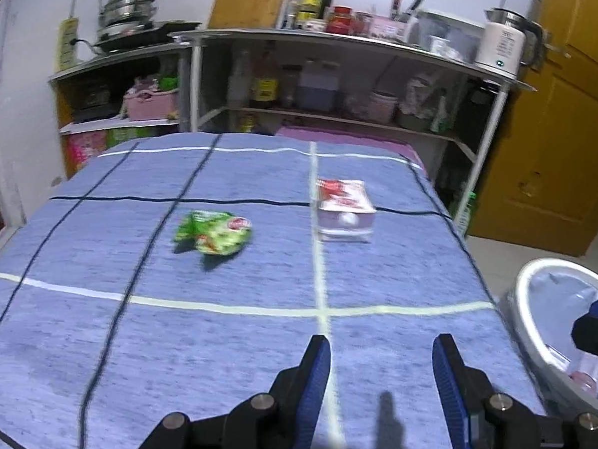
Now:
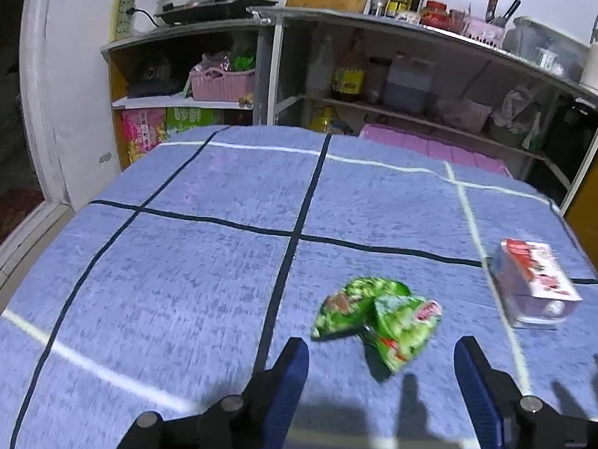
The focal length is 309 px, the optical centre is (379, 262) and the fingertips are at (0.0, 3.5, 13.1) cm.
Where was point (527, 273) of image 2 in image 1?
[327, 197]
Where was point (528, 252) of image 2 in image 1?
[339, 187]
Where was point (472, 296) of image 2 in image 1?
[291, 223]
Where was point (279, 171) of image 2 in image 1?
[177, 163]
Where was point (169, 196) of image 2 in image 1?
[101, 188]
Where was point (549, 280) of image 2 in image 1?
[348, 201]
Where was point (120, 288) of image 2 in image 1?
[66, 241]
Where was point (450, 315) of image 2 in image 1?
[267, 234]
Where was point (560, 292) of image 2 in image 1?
[353, 207]
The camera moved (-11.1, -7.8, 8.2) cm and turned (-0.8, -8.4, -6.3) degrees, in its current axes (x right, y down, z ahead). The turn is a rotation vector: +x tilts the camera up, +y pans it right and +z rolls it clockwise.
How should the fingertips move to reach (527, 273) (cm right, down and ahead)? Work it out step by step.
In image 1: (327, 197)
Lens distortion: too large to triangulate
Estimated depth ≈ 21.3 cm
Right of the camera ≈ 11.1 cm
Down from the camera ≈ 0.8 cm
Offset = (right, down, depth) - fingertips = (11.1, 0.8, 21.3) - (0.0, 3.5, 13.1) = (11.1, -2.7, 8.2) cm
Would the fingertips close on that exact spot? no
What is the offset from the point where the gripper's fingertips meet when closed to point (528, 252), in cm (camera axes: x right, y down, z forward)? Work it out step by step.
In image 1: (339, 187)
Lens distortion: too large to triangulate
Estimated depth ≈ 24.0 cm
Right of the camera ≈ 12.6 cm
Down from the camera ≈ -0.8 cm
Offset = (right, down, depth) - fingertips = (12.6, -0.8, 24.0) - (0.0, 3.5, 13.1) = (12.6, -4.3, 10.9) cm
Would the fingertips close on that exact spot? no
